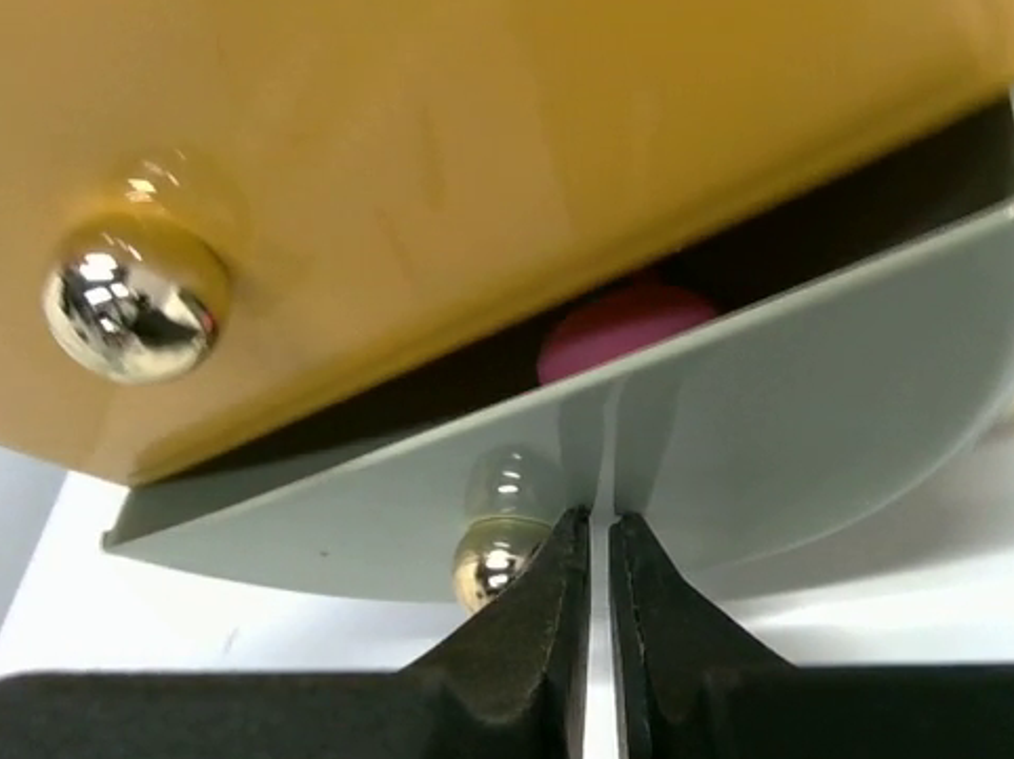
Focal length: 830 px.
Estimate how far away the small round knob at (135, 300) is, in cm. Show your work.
Physical size ≈ 2.2 cm
Endpoints: (101, 376), (172, 223)
Size in the image = √((172 - 101)² + (376 - 223)²) = 169 px
Distance from the camera = focal length × physical size / size in the image = 830 × 2.2 / 169 = 10.8 cm
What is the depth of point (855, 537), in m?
0.180
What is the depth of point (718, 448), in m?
0.122
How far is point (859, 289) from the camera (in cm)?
9.3
